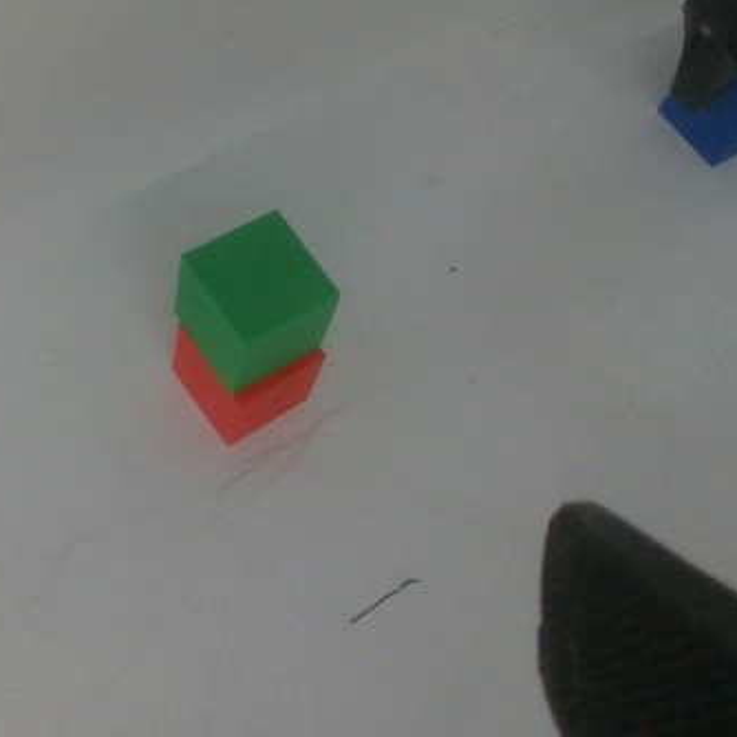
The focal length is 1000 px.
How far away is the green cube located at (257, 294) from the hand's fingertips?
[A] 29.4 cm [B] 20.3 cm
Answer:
[A] 29.4 cm
